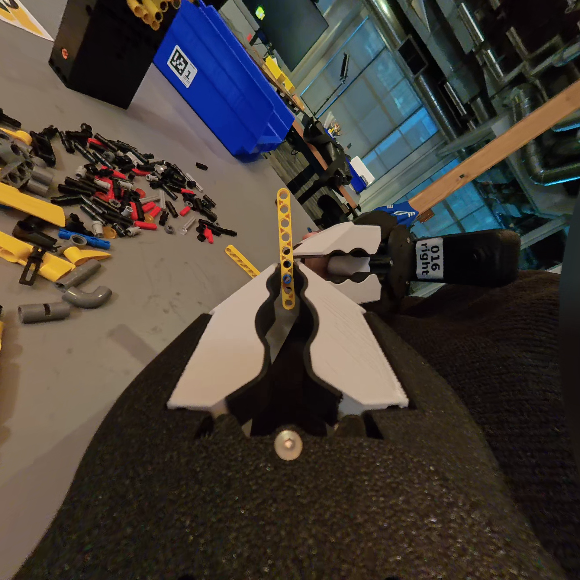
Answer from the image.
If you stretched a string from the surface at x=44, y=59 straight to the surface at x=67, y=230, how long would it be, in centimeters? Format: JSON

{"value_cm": 18.9}

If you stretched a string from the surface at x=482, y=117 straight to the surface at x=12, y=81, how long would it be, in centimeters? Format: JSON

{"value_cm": 557.7}

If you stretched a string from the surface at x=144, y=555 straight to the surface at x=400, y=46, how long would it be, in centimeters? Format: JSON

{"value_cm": 666.7}

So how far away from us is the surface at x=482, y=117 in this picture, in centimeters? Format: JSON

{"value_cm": 386.9}

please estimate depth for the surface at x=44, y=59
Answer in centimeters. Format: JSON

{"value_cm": 20.5}

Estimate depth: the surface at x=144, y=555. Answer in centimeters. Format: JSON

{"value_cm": 3.8}

